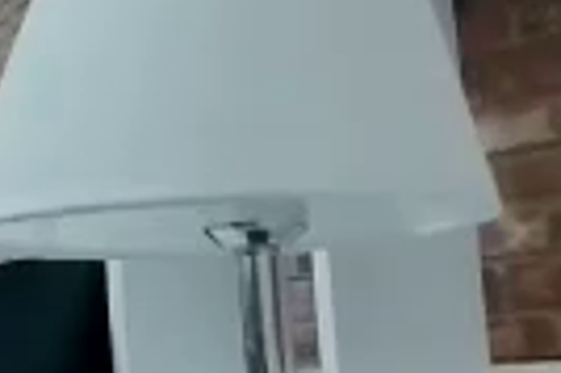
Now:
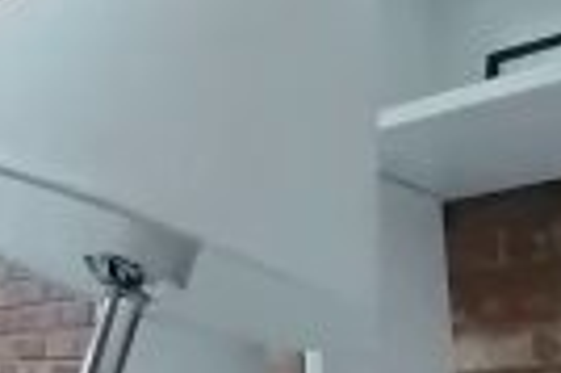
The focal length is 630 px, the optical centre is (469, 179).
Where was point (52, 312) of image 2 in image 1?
hidden
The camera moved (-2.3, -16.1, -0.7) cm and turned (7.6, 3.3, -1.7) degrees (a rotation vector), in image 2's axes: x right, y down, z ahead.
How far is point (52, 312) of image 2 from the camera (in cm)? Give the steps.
In image 1: hidden, so can't triangulate
Estimated depth ≈ 113.7 cm
